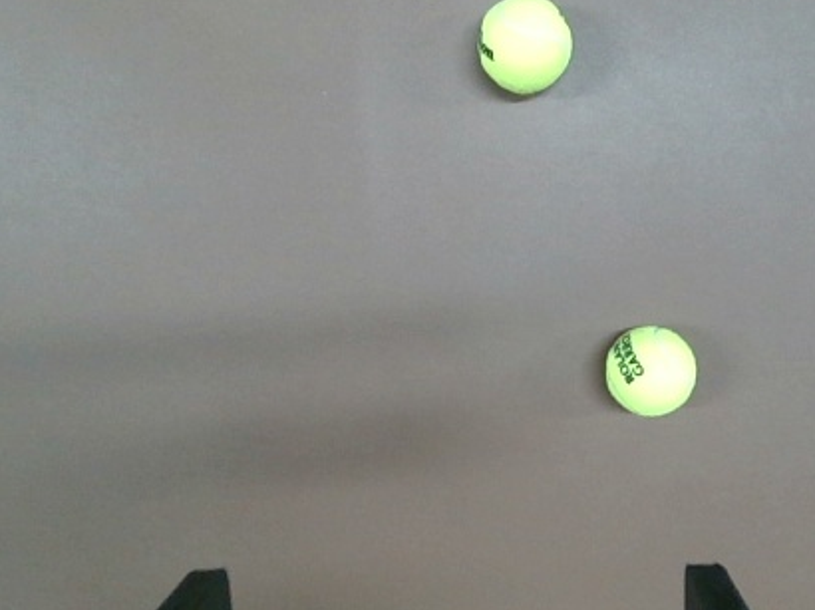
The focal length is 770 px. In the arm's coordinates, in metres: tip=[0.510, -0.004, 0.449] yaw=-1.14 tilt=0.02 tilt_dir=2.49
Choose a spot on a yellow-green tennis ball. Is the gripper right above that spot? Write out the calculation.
Yellow-green tennis ball: at (525, 36)
Spot straight below the gripper: (502, 302)
Gap right in the picture ≈ 0.020 m
Gap up in the picture ≈ 0.192 m
Picture right, in the arm's axes = (cos(yaw), sin(yaw)) = (cos(-1.14), sin(-1.14)) = (0.418, -0.909)
Picture up, in the arm's axes = (-sin(yaw), cos(yaw)) = (0.909, 0.418)
Move = gap right × picture right + gap up × picture up = 0.020 × (0.418, -0.909) + 0.192 × (0.909, 0.418) = (0.183, 0.062) m
Target = tip + move = (0.510, -0.004) + (0.183, 0.062) = (0.693, 0.058) m
Distance to move = √(0.183² + 0.062²) = 0.193 m
Lined up (within 0.02 m)? 0.193 ≥ 0.02, so no
